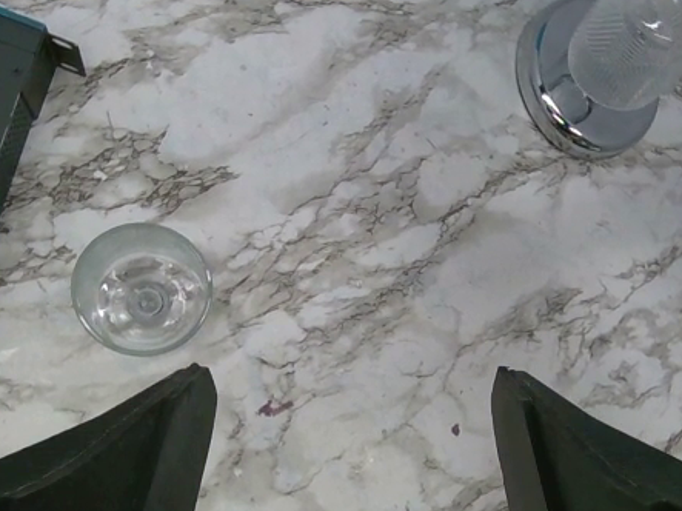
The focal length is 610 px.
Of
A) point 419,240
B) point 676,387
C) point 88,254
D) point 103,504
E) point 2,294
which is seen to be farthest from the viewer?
point 676,387

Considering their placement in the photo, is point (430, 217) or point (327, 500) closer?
point (327, 500)

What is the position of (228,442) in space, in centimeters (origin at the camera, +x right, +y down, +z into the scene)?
(-7.8, 13.1, 41.7)

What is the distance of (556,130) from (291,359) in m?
0.302

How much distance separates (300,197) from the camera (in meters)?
0.461

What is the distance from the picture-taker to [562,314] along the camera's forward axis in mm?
512

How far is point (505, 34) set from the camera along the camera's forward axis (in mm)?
538

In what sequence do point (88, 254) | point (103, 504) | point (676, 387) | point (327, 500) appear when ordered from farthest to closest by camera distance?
1. point (676, 387)
2. point (327, 500)
3. point (88, 254)
4. point (103, 504)

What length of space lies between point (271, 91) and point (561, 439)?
41.3 centimetres

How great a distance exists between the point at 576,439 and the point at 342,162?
398 millimetres

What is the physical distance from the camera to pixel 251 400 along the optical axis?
427mm

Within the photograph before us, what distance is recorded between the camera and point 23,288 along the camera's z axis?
398mm

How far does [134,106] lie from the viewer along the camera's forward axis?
17.20 inches

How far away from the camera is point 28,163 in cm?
41.1

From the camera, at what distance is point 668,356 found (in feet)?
1.767

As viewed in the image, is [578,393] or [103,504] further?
[578,393]

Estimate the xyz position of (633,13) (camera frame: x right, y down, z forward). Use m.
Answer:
(0.156, -0.129, 0.322)

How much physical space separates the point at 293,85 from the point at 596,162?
283 millimetres

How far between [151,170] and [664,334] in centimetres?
46.6

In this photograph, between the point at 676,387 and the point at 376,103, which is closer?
the point at 376,103

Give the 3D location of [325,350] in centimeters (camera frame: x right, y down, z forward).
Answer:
(-1.1, 7.1, 44.7)

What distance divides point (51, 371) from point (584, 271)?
428 mm

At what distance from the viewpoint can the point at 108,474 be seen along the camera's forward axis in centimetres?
9.0
